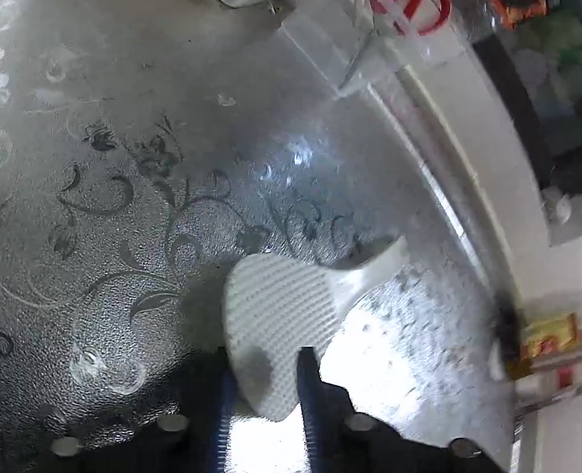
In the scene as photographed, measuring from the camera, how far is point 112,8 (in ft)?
0.551

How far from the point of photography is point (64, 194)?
12.3cm

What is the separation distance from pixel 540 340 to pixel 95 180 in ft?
2.251

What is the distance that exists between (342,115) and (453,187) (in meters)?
0.226

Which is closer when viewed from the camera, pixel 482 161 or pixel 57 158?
pixel 57 158

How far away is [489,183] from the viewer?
44.2cm

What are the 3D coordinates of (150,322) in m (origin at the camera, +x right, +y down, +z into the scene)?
(-0.058, 0.035, 0.134)

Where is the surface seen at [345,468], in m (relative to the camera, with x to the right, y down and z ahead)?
(0.014, 0.052, 0.067)

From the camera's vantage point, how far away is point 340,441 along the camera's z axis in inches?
2.91

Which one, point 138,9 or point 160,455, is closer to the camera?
point 160,455

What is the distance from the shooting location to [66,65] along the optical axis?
137 millimetres

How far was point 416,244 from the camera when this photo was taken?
0.353m

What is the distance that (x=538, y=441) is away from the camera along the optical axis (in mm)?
458

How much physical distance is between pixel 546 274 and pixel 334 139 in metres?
0.482

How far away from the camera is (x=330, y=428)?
0.256 ft

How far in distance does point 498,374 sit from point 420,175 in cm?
38.5

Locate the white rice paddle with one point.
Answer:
(279,318)

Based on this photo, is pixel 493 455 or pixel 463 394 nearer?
pixel 463 394
